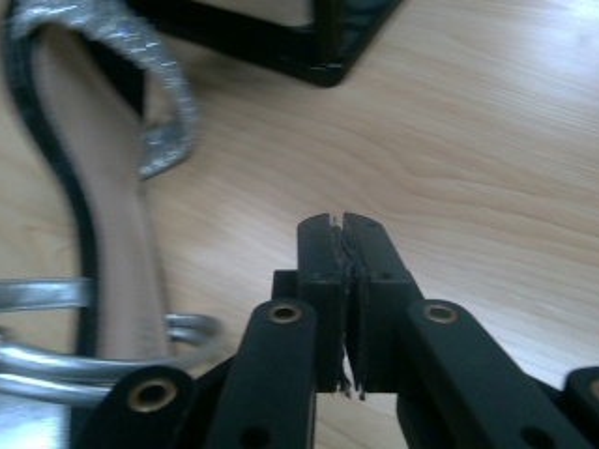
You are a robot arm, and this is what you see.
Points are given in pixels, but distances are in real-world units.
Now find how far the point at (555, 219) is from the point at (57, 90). 22.8cm
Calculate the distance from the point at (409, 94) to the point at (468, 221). 8.8cm
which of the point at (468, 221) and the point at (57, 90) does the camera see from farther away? the point at (468, 221)
